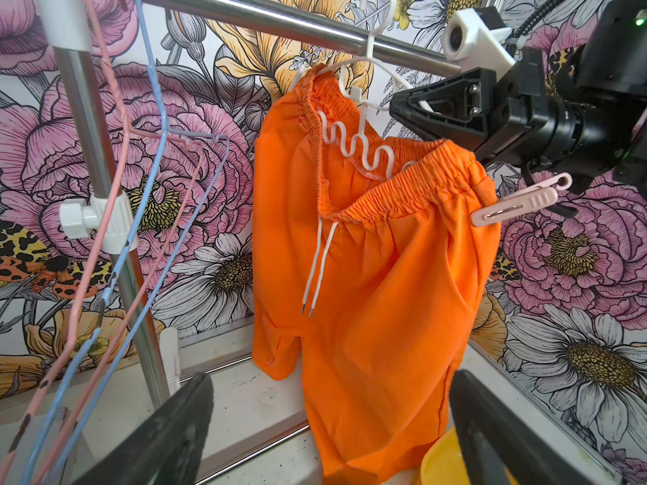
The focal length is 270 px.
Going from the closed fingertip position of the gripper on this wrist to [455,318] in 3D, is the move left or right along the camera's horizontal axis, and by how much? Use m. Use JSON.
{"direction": "right", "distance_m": 0.111}

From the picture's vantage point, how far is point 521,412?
586 mm

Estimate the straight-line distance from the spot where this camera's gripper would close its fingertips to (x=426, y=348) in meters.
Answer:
0.185

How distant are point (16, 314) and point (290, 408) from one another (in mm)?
456

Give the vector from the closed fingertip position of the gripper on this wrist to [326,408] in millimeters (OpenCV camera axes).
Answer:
(1, 179, 307)

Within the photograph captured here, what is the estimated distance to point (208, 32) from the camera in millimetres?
389

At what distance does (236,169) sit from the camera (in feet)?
1.654

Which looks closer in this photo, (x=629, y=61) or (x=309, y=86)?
(x=629, y=61)

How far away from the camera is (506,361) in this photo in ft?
2.380

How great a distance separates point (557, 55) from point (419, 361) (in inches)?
26.06

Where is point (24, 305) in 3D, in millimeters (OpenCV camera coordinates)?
(-454, 90, 437)

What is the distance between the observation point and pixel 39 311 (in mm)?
452

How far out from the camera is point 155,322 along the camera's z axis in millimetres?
571

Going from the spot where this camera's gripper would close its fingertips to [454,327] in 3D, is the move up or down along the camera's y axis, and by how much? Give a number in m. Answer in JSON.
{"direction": "down", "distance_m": 0.022}

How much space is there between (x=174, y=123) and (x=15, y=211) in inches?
8.98

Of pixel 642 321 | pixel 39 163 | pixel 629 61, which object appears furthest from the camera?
pixel 642 321

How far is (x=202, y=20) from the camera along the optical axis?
379 millimetres

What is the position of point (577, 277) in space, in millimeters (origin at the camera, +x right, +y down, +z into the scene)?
(550, 71, 565)

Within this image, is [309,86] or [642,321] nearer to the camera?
[309,86]

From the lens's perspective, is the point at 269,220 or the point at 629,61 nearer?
the point at 629,61

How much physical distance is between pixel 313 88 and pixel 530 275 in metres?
0.655

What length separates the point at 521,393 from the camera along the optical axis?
628 millimetres

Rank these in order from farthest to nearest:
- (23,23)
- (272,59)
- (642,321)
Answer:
(642,321) → (272,59) → (23,23)

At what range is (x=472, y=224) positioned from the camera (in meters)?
0.221

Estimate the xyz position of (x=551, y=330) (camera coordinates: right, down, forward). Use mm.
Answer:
(539, 194, 622)

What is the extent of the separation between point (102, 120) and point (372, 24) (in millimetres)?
499

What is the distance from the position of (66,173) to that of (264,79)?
312mm
